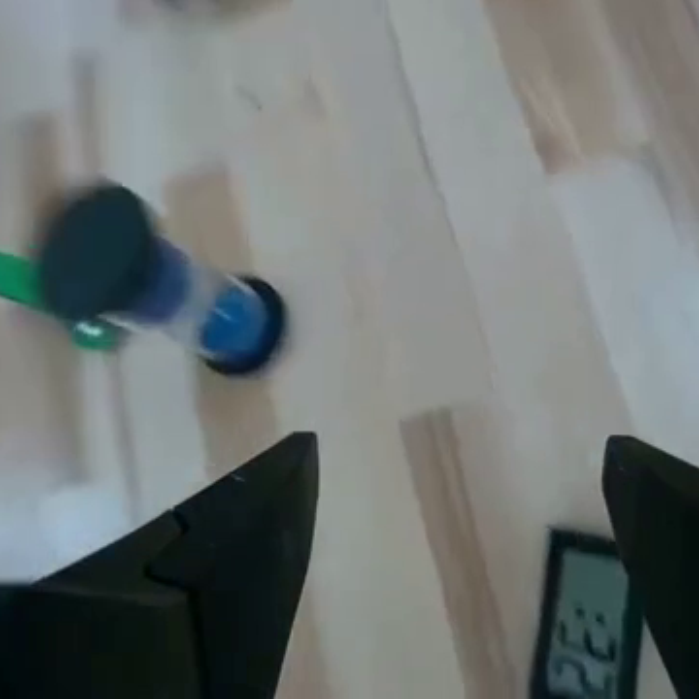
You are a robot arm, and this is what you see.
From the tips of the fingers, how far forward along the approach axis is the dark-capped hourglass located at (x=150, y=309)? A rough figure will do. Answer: About 10 cm
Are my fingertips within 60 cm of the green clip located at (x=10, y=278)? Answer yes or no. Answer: Yes
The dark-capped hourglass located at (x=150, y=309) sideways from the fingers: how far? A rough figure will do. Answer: Left by 9 cm
